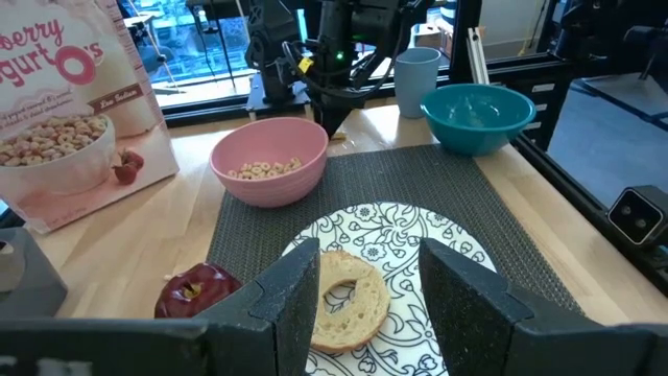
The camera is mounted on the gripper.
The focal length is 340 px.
The depth of the point at [555, 148] is 1874 mm.
The depth of the point at [71, 43] is 393 mm.
The depth of the point at [284, 231] is 409 mm.
